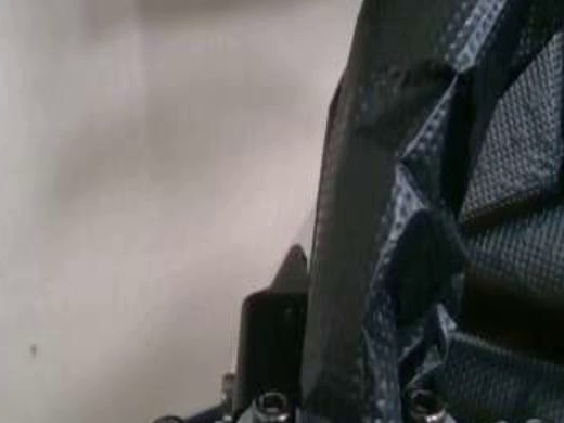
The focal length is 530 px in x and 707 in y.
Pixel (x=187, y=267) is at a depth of 34.8 cm.
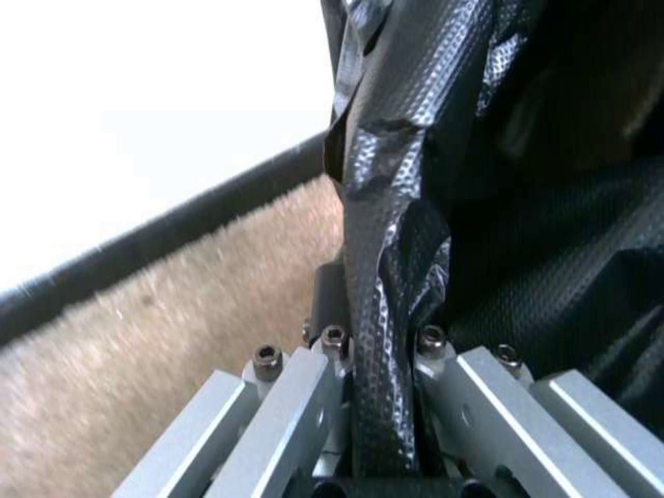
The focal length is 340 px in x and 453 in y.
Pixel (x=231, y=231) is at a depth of 40.4 cm.
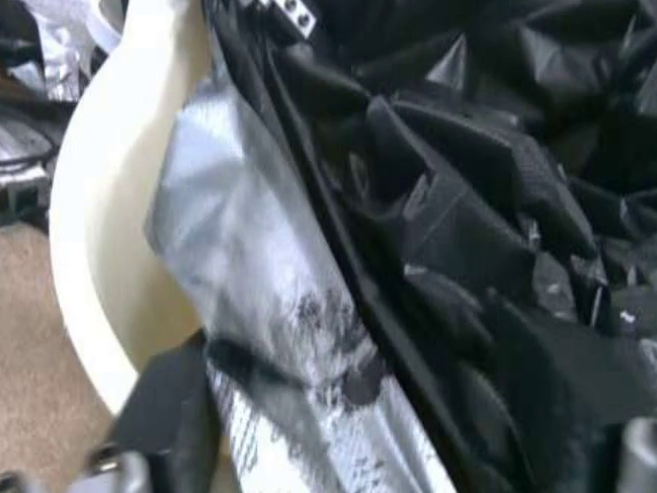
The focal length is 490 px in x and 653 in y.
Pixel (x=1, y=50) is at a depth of 73.2 cm.
